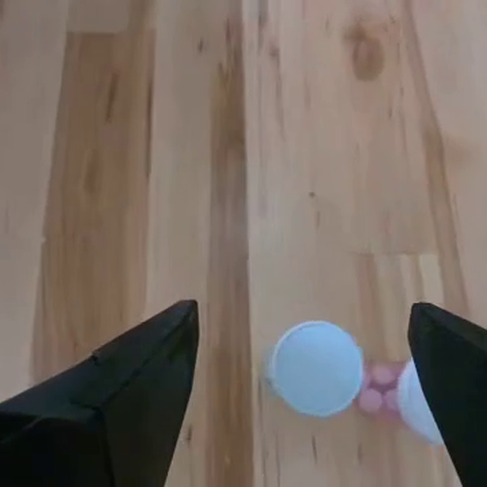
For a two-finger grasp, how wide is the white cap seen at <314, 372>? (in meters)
Around 0.026 m across.
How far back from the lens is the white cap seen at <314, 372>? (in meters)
Around 0.123 m.
